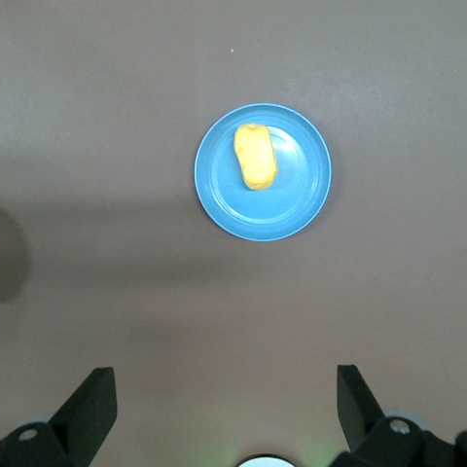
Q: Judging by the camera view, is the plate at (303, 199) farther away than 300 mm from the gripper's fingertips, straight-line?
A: yes
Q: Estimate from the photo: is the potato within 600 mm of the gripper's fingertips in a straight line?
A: yes
